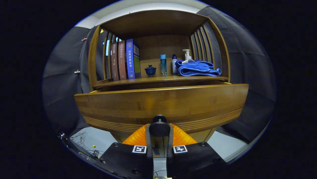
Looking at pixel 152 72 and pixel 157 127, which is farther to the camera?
pixel 152 72

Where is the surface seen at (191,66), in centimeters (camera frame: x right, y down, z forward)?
(12.1, -11.8, 28.1)

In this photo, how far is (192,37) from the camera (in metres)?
0.440

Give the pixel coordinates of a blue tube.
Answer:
(163, 63)

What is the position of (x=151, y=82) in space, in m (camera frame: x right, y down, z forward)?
(-0.025, -0.035, 0.239)

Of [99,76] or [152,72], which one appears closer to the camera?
[152,72]

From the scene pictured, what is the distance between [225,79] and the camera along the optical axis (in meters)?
0.228

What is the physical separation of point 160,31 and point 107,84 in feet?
1.750

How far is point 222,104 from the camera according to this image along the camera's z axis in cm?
14.5

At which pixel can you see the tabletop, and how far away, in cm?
[158, 80], 23.7 cm

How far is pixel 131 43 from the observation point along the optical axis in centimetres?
34.9

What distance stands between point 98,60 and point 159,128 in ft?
3.989

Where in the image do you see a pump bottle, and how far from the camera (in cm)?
(187,54), 44.7 cm

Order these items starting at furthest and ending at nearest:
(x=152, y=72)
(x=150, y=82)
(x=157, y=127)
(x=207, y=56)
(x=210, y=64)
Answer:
1. (x=152, y=72)
2. (x=207, y=56)
3. (x=210, y=64)
4. (x=150, y=82)
5. (x=157, y=127)

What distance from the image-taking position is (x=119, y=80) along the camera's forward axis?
374mm

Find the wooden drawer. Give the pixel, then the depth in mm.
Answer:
(161,104), 144 mm

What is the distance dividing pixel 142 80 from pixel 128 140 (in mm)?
186

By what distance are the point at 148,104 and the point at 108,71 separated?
381 mm

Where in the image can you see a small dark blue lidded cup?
(150,70)

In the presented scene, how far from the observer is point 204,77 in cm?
23.4

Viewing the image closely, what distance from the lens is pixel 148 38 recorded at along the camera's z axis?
1.578 feet

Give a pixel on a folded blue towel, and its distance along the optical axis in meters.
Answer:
(198, 68), 0.272 meters

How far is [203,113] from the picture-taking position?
15.0 cm
